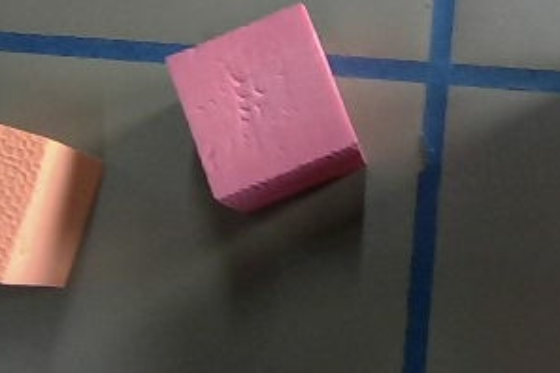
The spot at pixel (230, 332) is 0 mm above the tabletop.
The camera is 388 mm above the tabletop.
